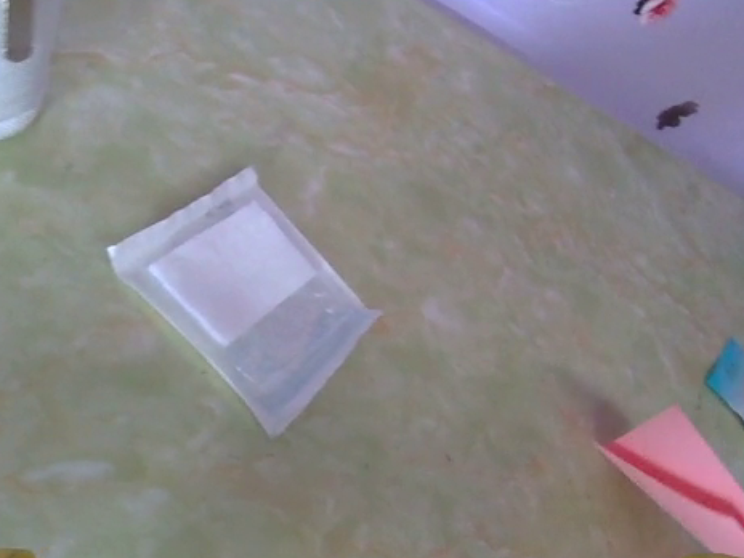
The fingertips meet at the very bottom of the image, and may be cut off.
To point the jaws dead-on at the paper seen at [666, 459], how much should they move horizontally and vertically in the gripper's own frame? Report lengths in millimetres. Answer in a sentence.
To center the paper seen at [666, 459] on the tool axis, the gripper moves 176 millimeters to the right and 157 millimeters down.
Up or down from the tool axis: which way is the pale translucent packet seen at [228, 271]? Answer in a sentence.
In the tool frame, pointing straight at the pale translucent packet seen at [228, 271] requires the gripper to move down.
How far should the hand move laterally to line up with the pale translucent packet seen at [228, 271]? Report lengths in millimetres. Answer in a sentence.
I need to move sideways to line up with the pale translucent packet seen at [228, 271], and the move is 62 millimeters to the left.
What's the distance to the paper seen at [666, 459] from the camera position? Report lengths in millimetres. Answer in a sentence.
The paper seen at [666, 459] sits 356 millimeters from the camera.
